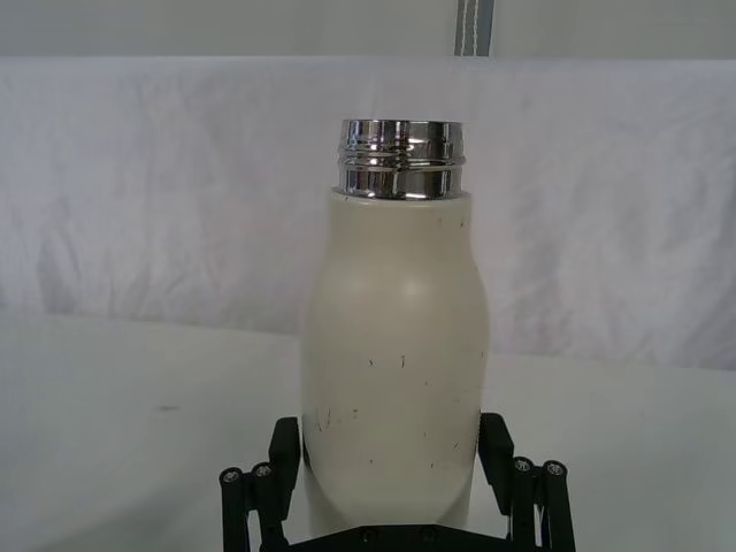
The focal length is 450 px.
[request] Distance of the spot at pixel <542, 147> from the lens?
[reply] 48.9 centimetres.
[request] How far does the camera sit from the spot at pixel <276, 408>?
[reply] 38.7 centimetres.
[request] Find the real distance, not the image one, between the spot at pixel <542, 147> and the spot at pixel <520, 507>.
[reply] 43.5 centimetres.
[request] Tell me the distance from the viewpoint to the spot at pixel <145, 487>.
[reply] 29.7 centimetres.
